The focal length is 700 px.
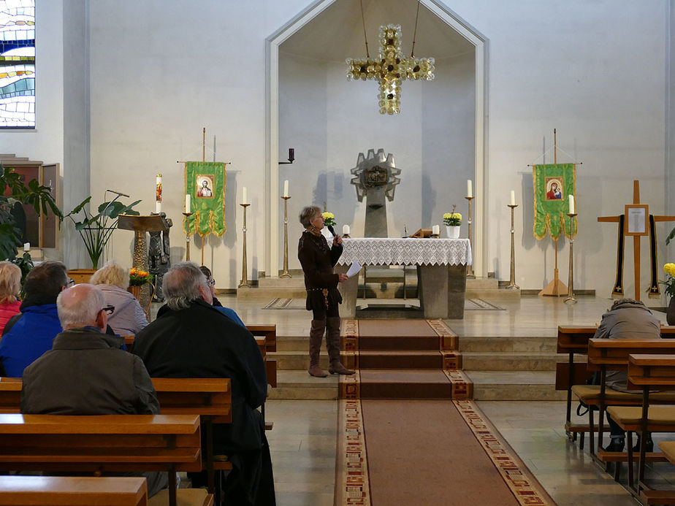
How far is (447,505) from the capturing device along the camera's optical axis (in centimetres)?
352

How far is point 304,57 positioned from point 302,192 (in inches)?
95.8

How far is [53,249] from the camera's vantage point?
10250 mm

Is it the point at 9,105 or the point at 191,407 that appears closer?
the point at 191,407

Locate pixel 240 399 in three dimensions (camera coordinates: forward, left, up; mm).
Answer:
(3145, 437, -663)

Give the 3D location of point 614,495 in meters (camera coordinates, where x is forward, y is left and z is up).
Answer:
(3.67, -1.46, -1.28)

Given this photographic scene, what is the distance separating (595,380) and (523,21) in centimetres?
838

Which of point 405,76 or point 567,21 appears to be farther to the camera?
point 567,21

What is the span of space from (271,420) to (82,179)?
7.25 m

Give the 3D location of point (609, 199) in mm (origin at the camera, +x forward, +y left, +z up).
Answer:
(11297, -4415, 865)

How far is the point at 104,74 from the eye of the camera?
11336 millimetres

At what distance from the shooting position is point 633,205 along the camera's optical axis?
9539mm

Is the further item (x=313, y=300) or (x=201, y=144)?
(x=201, y=144)

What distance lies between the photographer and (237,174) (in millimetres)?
11391

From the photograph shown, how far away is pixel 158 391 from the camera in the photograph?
9.46 ft

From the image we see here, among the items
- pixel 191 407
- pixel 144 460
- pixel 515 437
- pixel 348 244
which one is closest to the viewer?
pixel 144 460

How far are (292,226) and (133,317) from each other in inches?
319

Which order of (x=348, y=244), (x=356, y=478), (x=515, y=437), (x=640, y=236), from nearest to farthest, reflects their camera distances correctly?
1. (x=356, y=478)
2. (x=515, y=437)
3. (x=348, y=244)
4. (x=640, y=236)

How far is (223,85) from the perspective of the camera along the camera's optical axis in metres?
11.4

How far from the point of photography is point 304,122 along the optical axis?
12633 millimetres

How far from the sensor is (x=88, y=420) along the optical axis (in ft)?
7.54

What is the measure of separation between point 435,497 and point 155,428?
1903 millimetres

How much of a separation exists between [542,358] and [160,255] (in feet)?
19.6
